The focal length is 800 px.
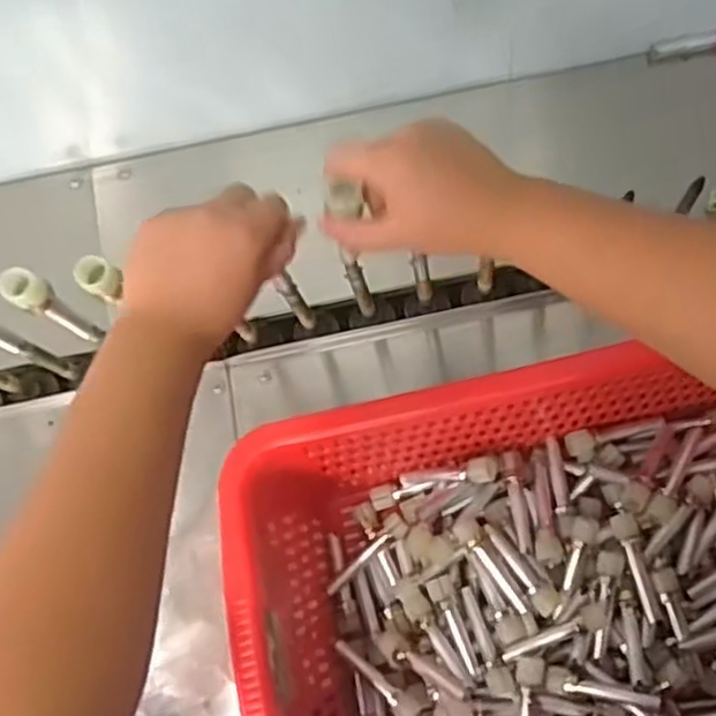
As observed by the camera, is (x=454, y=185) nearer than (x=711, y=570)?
Yes

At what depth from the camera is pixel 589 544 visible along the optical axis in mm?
698

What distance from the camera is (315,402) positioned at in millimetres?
792

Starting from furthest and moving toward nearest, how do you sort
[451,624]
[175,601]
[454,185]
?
1. [451,624]
2. [175,601]
3. [454,185]

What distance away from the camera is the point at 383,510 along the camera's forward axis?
773mm

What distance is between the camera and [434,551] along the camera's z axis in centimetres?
73.2

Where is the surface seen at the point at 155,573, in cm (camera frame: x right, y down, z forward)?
(-10.5, 11.3, 42.7)

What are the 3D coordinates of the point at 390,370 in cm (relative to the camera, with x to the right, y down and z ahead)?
(3.2, 1.2, 77.2)

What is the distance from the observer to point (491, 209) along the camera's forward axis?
17.89 inches

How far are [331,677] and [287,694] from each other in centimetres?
8.9

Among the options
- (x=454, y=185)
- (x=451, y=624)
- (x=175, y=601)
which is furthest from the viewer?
(x=451, y=624)

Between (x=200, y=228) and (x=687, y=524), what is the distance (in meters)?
0.495

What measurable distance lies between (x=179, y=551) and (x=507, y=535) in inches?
11.29

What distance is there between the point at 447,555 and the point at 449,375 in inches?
6.88

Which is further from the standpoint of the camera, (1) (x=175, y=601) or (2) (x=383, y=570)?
(2) (x=383, y=570)

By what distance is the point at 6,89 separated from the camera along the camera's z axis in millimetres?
873

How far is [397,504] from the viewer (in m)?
0.771

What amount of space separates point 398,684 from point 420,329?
0.328 m

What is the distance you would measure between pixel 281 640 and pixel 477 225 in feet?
1.255

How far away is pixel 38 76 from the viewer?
86.7cm

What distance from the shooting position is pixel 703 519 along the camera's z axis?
69.2 cm

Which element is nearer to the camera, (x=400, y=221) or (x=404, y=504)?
(x=400, y=221)

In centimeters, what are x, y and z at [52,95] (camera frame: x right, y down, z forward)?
(-30.2, -26.2, 85.3)
